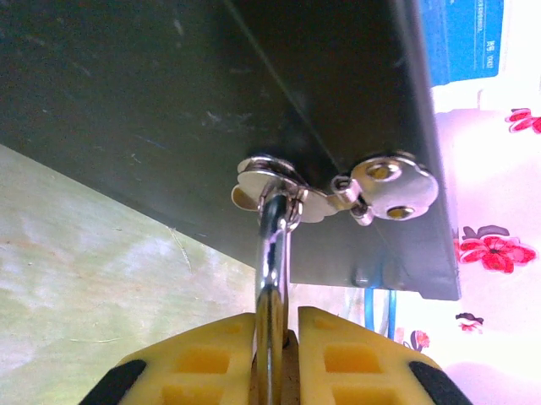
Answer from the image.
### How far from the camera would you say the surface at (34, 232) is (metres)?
0.088 metres

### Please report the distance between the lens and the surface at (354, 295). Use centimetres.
32.7 centimetres

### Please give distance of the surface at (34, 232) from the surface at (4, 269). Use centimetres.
1.1 centimetres

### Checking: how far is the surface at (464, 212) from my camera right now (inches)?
25.3 inches

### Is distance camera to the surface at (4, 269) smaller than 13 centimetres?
yes

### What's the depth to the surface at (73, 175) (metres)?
0.094 metres

